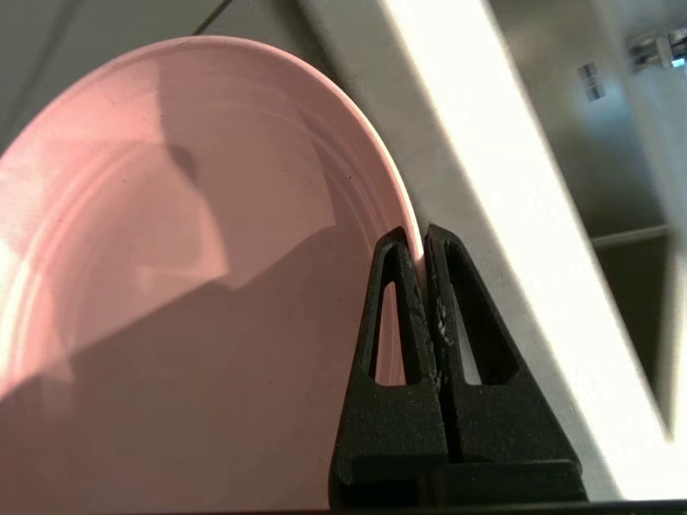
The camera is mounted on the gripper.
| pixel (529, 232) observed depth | 0.264 meters. |
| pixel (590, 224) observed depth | 0.758 meters. |
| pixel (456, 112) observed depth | 0.241 meters. |
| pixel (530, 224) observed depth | 0.269 meters. |
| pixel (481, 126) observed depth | 0.256 meters. |
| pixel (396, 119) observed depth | 0.245 meters. |
